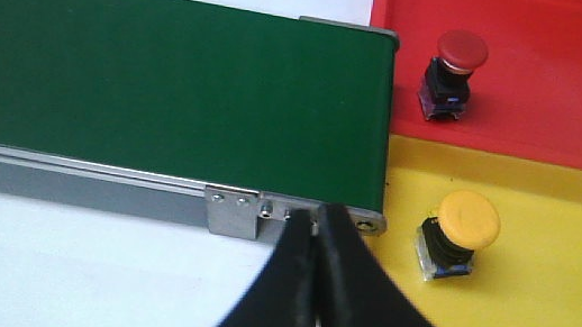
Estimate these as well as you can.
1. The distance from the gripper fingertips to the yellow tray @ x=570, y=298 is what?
approximately 33.8 cm
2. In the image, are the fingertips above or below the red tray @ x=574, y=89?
below
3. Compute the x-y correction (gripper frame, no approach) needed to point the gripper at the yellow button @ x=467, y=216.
8.8 cm to the right, then 11.3 cm down
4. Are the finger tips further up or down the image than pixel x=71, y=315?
up
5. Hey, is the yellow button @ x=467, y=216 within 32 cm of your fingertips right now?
yes
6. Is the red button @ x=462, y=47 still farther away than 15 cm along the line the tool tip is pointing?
yes
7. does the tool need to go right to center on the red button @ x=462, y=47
yes
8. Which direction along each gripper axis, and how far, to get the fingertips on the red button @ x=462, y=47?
10.4 cm to the right, then 3.8 cm down, then 30.1 cm forward
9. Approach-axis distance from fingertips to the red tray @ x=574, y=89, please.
approximately 37.5 cm
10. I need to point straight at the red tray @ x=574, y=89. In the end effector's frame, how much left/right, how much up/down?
22.7 cm to the right, then 9.6 cm down
